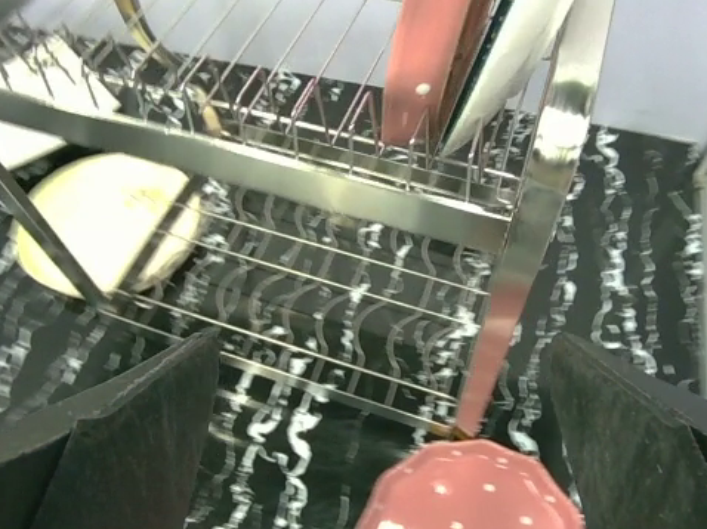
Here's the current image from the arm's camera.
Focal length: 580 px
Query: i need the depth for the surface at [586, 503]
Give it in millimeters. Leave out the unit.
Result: 119
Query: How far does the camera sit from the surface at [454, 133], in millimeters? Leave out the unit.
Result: 270
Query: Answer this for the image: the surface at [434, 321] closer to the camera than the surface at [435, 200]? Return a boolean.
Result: false
